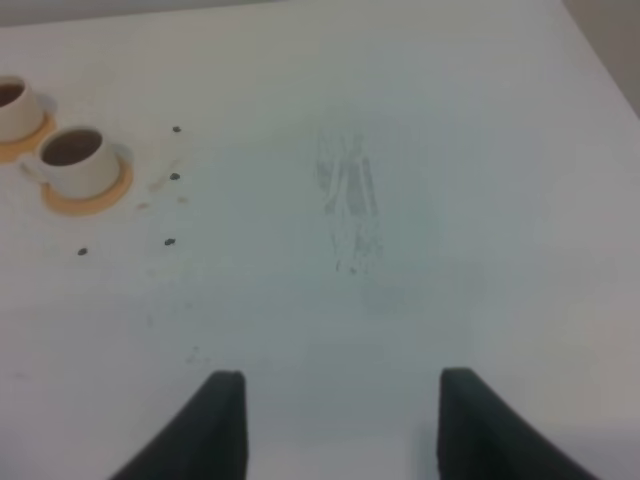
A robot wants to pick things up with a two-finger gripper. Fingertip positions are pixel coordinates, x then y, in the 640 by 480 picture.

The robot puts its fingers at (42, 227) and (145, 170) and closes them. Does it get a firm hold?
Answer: No

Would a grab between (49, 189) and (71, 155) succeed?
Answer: No

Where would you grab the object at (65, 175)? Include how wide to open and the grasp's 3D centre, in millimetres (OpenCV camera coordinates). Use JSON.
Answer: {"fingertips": [[21, 187], [129, 154]], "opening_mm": 88, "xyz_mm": [-203, -58, 507]}

